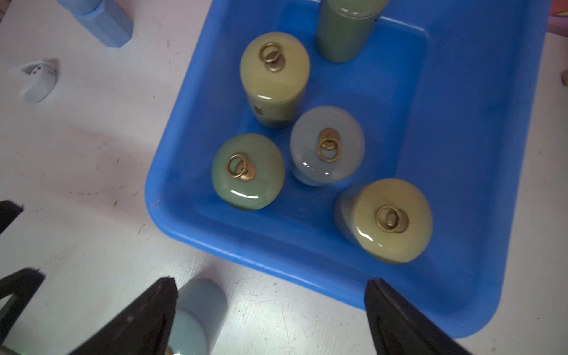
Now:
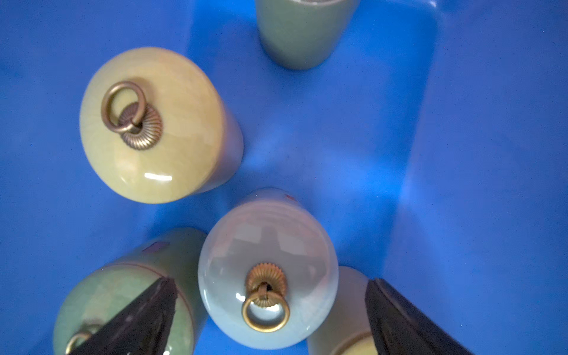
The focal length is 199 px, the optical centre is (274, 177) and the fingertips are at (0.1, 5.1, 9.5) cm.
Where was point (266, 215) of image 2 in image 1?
[329, 110]
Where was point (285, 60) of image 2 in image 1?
[330, 55]
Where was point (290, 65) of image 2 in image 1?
[332, 59]
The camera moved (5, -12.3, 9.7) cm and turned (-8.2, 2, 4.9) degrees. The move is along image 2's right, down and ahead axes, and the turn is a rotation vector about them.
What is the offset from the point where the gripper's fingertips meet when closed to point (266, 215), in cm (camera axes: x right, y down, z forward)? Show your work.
Same point in image 1: (329, 110)
Lens distortion: small, but non-square pixels can throw off triangulation
Depth by eye ≈ 10.9 cm
Right of the camera = (x - centre x) · depth / focal length = (266 - 274) · 10.9 / 199 = -0.4 cm
Down from the camera = (y - centre y) · depth / focal length = (215 - 177) · 10.9 / 199 = 2.1 cm
From the fingertips = (right, down, depth) - fingertips = (-0.4, 2.1, 10.9) - (0.1, 5.1, 9.5) = (-0.5, -3.0, 1.4) cm
If I closed now, would that point be between the fingertips? no
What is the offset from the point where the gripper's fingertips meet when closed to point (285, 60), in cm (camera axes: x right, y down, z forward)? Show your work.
Same point in image 1: (330, 55)
Lens distortion: small, but non-square pixels can throw off triangulation
Depth by eye ≈ 18.3 cm
Right of the camera ≈ 1.0 cm
Down from the camera ≈ -10.0 cm
From the fingertips = (right, down, depth) - fingertips = (1.0, -10.0, 18.3) - (0.1, 5.1, 9.5) = (0.9, -15.1, 8.8) cm
If I closed now, would that point be between the fingertips? no
